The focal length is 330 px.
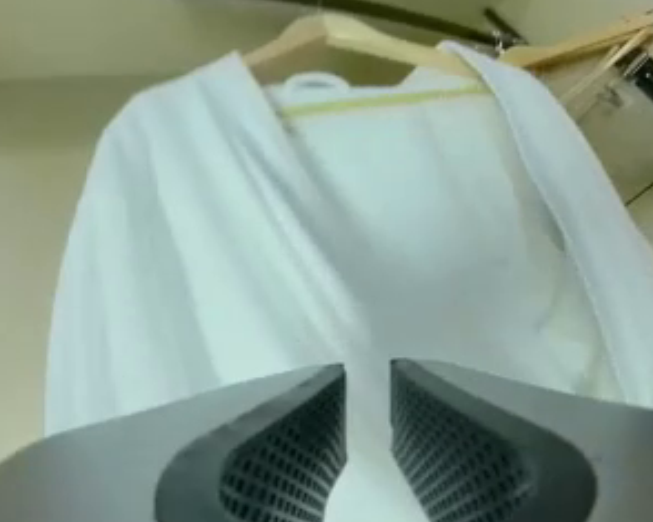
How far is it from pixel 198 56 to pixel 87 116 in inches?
9.59

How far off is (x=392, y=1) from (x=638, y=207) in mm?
688

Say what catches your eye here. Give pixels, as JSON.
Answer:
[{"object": "wooden hanger", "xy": [349, 41]}]

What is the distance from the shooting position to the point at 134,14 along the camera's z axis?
0.455m

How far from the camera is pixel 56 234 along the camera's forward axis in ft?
1.367

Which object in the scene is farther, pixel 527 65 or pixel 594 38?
pixel 527 65

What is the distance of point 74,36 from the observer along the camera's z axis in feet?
1.471

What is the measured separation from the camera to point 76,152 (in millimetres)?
472

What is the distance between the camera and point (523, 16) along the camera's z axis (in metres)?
0.599

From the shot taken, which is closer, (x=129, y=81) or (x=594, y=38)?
(x=594, y=38)

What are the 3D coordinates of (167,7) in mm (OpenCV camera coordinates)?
(-297, -430, 467)

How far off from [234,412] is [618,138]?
2.614 feet

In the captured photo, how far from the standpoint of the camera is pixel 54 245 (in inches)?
16.16

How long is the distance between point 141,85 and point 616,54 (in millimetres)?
840

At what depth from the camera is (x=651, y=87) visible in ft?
1.263

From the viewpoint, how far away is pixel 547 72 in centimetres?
45.0

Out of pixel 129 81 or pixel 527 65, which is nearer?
pixel 527 65

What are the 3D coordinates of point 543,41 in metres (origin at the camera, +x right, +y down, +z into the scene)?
(0.507, -0.503, 0.580)
